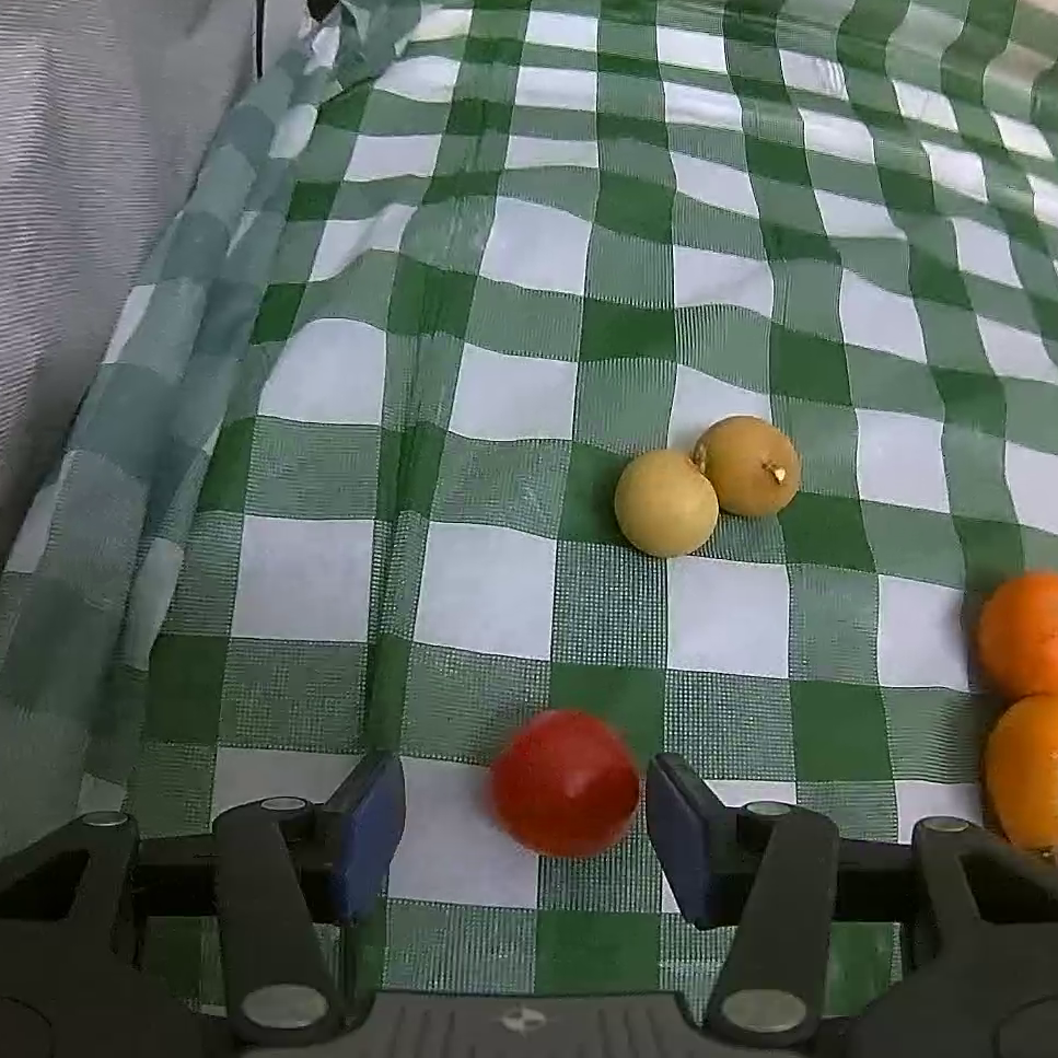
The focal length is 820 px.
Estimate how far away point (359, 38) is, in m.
0.281
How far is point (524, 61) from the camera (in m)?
0.302
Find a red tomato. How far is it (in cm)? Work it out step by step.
Location: (566, 788)
Endpoints: (515, 736), (618, 839)
Apparent span = √((618 - 515)² + (839 - 736)²) = 146 px
Real span ≈ 3.0 cm
Distance from the camera = focal length · real span / apparent span = 820 · 3.0 / 146 = 16.8 cm
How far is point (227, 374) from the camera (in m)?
0.205
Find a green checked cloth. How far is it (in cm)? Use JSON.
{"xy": [1010, 171], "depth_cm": 30.9}
